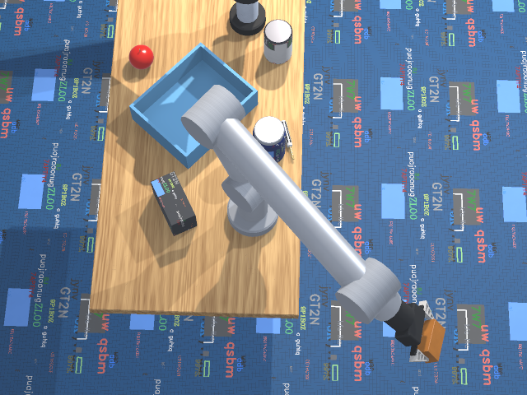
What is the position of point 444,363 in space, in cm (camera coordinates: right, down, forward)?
(56.1, 51.5, 349.2)

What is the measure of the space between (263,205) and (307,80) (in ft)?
4.200

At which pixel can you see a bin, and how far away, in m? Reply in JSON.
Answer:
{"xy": [181, 95], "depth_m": 2.912}

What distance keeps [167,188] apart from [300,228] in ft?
1.565

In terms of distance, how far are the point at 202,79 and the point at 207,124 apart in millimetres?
552

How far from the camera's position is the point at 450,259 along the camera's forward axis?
3.621 meters

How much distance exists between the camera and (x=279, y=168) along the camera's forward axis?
95.18 inches

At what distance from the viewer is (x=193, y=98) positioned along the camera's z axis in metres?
2.908

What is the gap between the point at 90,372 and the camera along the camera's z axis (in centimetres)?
348.8

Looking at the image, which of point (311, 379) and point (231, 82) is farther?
point (311, 379)

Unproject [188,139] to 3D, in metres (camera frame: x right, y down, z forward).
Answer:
(-0.192, -0.148, 2.863)

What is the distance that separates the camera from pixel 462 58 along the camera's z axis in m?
3.899

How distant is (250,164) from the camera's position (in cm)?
240.4

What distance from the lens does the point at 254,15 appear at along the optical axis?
2.935 metres

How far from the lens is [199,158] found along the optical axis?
9.334 feet

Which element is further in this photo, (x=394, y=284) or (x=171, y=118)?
(x=171, y=118)

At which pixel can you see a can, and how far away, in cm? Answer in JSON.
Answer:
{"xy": [277, 41], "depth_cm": 284.8}

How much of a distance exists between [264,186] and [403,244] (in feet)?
4.370

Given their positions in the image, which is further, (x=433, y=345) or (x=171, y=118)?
(x=171, y=118)
